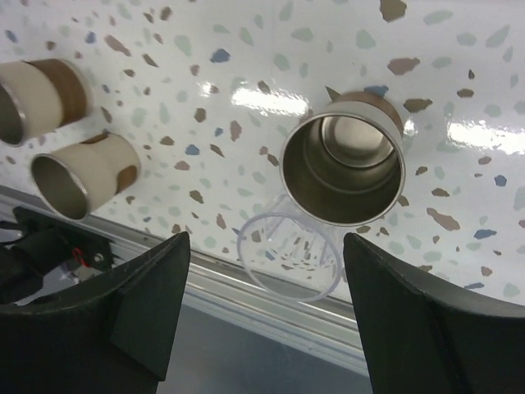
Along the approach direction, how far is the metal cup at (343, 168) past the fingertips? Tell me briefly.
119mm in the pointing direction.
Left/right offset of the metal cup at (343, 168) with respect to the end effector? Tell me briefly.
About 65mm to the right.
